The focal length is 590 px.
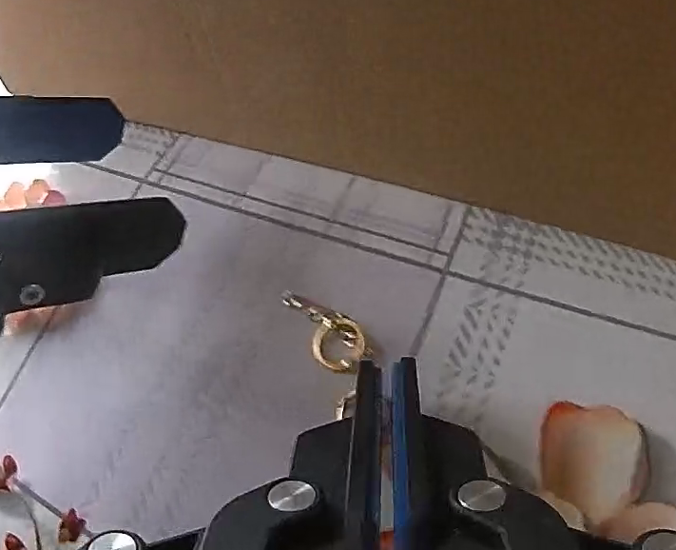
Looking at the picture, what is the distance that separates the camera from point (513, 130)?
13.0 centimetres

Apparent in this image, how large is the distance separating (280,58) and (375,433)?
0.311ft

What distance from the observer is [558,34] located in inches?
3.99

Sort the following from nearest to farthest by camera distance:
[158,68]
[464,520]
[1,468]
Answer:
1. [464,520]
2. [1,468]
3. [158,68]

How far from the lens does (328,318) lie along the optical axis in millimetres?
149

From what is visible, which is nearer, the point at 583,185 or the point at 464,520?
the point at 464,520

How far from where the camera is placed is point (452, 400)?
0.134 metres

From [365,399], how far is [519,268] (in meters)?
0.066

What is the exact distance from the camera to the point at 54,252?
0.343ft

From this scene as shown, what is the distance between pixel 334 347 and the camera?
145mm

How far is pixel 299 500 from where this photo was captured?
81mm

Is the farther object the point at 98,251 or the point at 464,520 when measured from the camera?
the point at 98,251

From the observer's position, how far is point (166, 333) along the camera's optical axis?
152mm

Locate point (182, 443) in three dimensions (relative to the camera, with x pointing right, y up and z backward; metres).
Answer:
(-0.038, -0.041, -0.136)

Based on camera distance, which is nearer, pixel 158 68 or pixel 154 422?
pixel 154 422

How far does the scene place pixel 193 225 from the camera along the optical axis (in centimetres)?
17.1

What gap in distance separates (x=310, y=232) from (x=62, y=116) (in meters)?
0.075

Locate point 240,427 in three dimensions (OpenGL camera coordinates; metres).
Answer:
(-0.024, -0.037, -0.137)

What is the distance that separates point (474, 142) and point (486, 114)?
0.011 m

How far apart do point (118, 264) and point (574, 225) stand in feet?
0.384

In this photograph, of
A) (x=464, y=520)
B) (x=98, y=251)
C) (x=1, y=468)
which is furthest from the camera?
(x=1, y=468)

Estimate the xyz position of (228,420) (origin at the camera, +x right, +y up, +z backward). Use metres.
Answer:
(-0.027, -0.035, -0.138)

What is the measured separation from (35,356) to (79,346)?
0.60 inches
